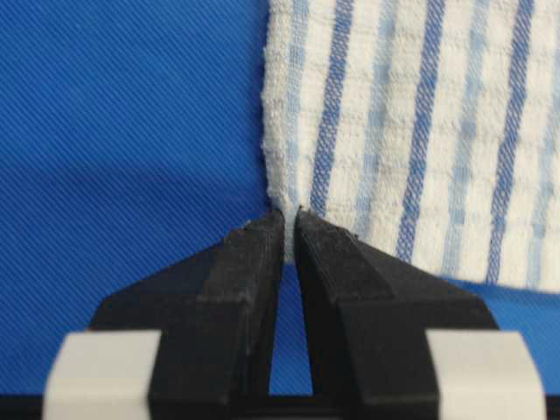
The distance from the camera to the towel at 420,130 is 0.177 m.
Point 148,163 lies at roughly 0.161 m from the camera.
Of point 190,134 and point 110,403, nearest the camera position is point 110,403.
